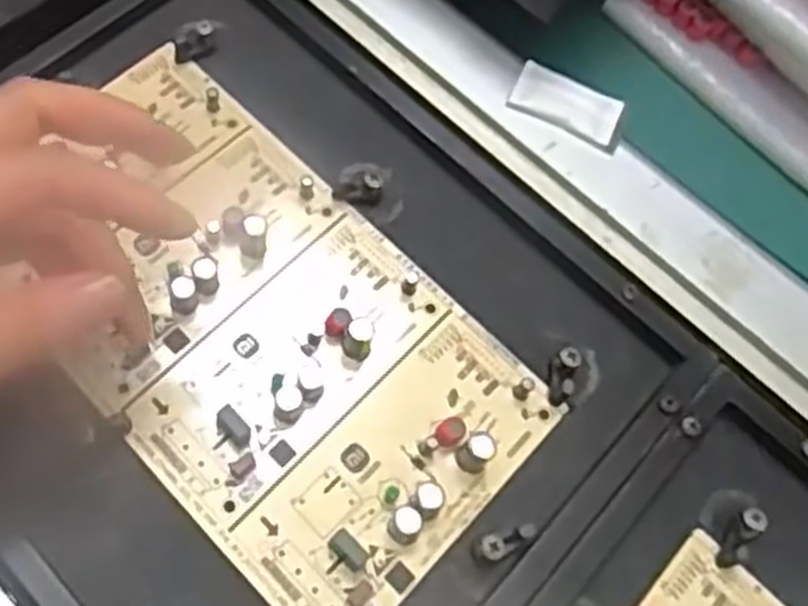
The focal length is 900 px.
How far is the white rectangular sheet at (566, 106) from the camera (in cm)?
38.7
